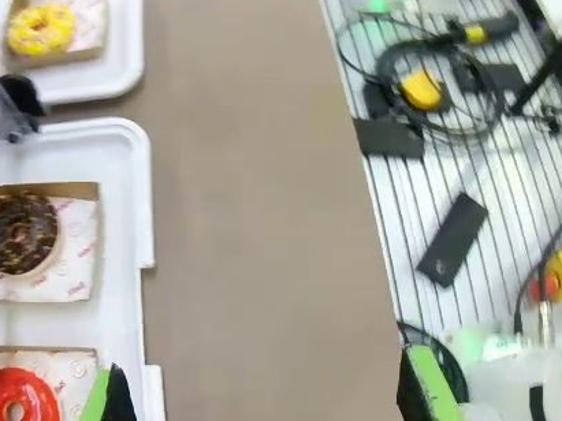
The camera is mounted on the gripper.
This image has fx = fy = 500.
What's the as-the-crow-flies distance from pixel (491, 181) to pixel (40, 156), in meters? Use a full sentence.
From pixel (491, 181) to pixel (40, 156) it is 0.665 meters.
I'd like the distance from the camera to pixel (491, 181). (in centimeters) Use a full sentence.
Looking through the camera, pixel (491, 181) is about 76.1 centimeters away.
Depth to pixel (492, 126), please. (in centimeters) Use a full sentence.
The camera sees pixel (492, 126) at a depth of 76.0 centimeters.
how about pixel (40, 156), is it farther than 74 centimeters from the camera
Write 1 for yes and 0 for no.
0
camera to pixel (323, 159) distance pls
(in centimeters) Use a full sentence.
From where the picture was taken, pixel (323, 159) is about 57.1 centimeters away.
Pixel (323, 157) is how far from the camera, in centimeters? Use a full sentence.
Relative to the camera, pixel (323, 157) sits at a depth of 57.1 centimeters.
